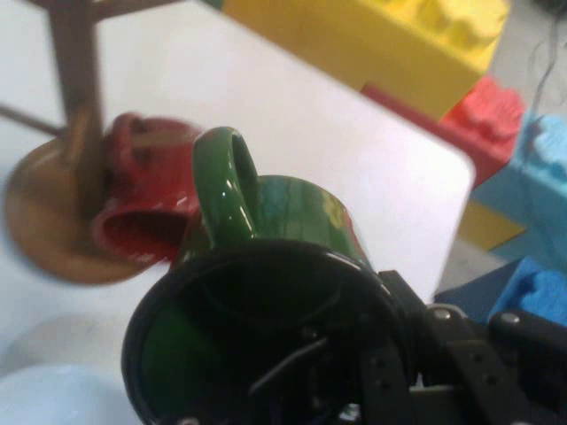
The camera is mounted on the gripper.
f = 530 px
Range to the surface at (100, 273)?
467 mm
Which is at less depth: the surface at (198, 37) or the surface at (66, 317)?
the surface at (66, 317)
hey which is further back, the surface at (430, 97) or the surface at (143, 282)
the surface at (430, 97)
Tell me how far into the scene the surface at (128, 261) sits, measured from the camera.
479 mm
Distance between the surface at (198, 37) and the surface at (128, 261) please
286 mm
Does the surface at (515, 348) fall at a range of less than 100 mm from the camera?
no
what's the real distance the surface at (515, 348) to the surface at (66, 317)
400 mm
